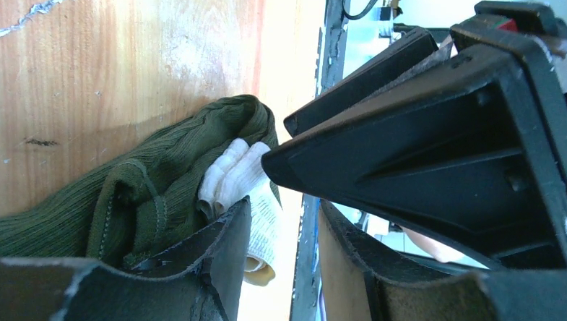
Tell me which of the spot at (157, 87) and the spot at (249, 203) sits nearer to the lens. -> spot at (157, 87)
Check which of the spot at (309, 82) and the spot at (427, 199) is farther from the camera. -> spot at (309, 82)
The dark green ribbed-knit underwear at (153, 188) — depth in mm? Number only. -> 103
